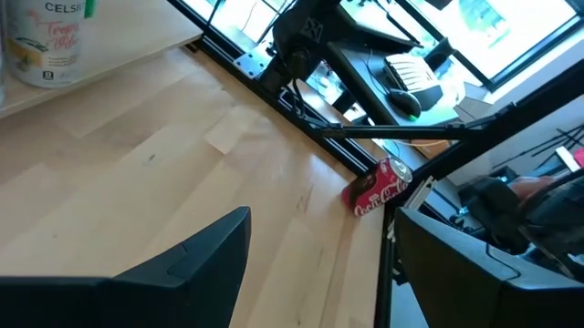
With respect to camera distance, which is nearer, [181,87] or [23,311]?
[23,311]

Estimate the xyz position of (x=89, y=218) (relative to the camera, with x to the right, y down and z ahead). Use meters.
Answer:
(-0.213, 0.053, 0.305)

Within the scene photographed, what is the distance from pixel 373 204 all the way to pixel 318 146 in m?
0.17

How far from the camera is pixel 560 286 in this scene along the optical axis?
50 millimetres

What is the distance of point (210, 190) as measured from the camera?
1.339ft

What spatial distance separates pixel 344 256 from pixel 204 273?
1.477 feet

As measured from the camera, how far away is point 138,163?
0.37 meters

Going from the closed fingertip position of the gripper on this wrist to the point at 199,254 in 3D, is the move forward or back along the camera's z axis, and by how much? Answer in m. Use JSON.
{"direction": "back", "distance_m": 0.042}

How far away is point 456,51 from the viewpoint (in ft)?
9.99

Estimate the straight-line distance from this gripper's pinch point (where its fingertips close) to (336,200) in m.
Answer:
0.45

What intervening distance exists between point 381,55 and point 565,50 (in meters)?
2.91

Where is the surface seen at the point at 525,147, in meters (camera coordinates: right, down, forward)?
(2.440, -0.213, 3.092)

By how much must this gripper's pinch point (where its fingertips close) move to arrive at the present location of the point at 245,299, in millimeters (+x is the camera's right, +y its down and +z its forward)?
(-69, 138, 241)

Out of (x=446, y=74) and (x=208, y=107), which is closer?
(x=208, y=107)

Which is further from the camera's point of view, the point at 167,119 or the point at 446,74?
the point at 446,74

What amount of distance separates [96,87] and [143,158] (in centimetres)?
12.5

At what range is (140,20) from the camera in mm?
455

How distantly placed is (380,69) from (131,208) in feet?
2.76

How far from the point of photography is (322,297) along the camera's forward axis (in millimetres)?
415

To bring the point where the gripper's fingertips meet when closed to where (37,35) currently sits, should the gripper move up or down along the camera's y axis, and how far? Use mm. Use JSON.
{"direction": "up", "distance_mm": 136}

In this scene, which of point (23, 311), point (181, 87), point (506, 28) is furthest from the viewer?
point (506, 28)

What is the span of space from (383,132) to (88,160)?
47.3 centimetres

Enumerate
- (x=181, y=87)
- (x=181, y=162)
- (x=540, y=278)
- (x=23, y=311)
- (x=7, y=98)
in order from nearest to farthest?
1. (x=23, y=311)
2. (x=540, y=278)
3. (x=7, y=98)
4. (x=181, y=162)
5. (x=181, y=87)

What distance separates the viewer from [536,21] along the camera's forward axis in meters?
2.75

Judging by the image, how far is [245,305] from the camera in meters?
0.35

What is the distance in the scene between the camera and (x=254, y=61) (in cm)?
62.3

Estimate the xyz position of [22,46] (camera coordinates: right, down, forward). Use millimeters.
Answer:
(-248, -110, 267)
